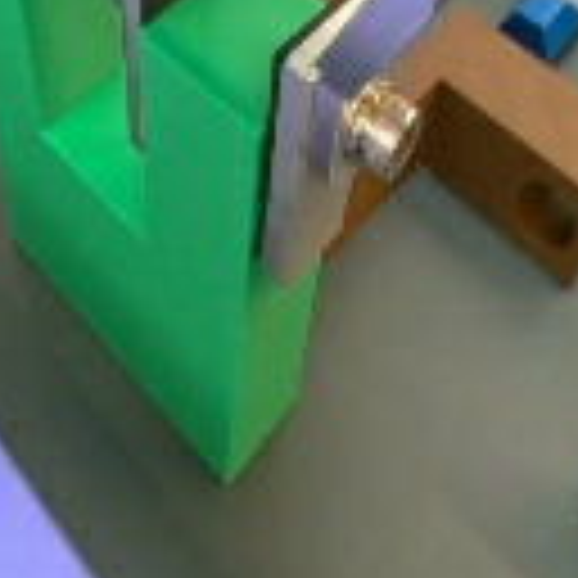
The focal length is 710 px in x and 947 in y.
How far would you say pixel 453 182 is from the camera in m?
0.259

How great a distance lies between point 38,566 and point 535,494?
141 mm

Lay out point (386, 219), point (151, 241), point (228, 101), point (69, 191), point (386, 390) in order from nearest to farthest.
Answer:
point (228, 101) → point (151, 241) → point (69, 191) → point (386, 390) → point (386, 219)

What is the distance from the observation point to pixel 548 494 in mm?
208

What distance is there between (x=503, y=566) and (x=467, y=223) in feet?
0.304

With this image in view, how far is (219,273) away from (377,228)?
101 millimetres

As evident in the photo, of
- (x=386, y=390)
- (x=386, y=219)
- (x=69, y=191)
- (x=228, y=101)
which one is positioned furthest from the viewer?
(x=386, y=219)

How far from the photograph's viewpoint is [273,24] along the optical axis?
0.145 meters

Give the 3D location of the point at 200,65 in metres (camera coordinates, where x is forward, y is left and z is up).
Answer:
(0.137, 0.017, 0.032)

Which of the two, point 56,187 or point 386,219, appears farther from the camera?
point 386,219

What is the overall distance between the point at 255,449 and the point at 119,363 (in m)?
0.046

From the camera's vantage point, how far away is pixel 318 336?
22.5 centimetres

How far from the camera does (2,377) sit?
20.5cm

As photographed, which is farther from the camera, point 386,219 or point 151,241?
point 386,219

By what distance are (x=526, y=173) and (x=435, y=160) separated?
3.4 cm

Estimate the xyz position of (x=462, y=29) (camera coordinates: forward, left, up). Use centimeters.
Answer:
(25.5, -5.9, 6.7)

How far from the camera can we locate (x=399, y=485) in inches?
8.04

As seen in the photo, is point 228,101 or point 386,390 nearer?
point 228,101

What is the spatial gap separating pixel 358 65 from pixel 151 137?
0.179 feet

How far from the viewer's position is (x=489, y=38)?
0.833ft

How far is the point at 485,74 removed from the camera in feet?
0.803

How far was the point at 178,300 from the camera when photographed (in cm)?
17.9

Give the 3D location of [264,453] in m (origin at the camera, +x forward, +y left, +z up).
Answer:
(0.203, 0.007, -0.036)
